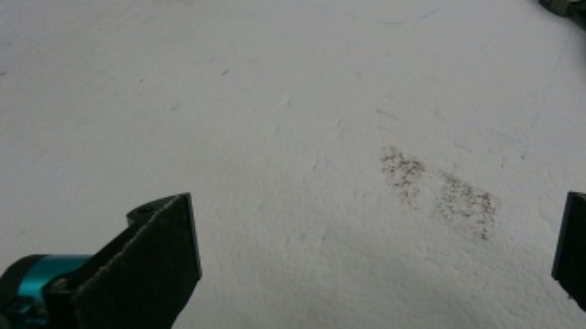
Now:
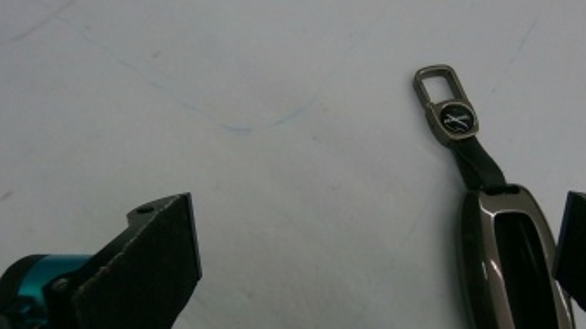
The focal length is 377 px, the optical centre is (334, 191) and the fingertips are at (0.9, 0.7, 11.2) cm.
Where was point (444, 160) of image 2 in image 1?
[566, 25]
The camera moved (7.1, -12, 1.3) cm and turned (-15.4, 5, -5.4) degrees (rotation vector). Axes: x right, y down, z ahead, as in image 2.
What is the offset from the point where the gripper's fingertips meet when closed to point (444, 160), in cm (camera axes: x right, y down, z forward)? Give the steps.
In image 1: (566, 25)
Lens distortion: small
With the camera's turn undone = (566, 25) rotated by (15.4, -5, 5.4) degrees = (577, -76)
Shift in y = -76 - 160 = -236 px
Pixels from centre = -76 - 191 = -267 px
Depth = (focal length * move down - pixels from centre * move ahead) / shift = (377 * (-12) - (-267) * 1.3) / (-236) = (-4524 - (-347.1)) / (-236) = -4176.9 / (-236) = 17.7 cm
Right of the camera = (x - centre x) * depth / focal length = (444 - 334) * 17.7 / 377 = 5.2 cm
Down from the camera = (y - centre y) * depth / focal length = (160 - 191) * 17.7 / 377 = -1.5 cm
From the fingertips = (right, down, depth) - fingertips = (5.2, -1.5, 17.7) - (0.9, 0.7, 11.2) = (4.3, -2.2, 6.5) cm
Would closing now pinch that exact spot? no
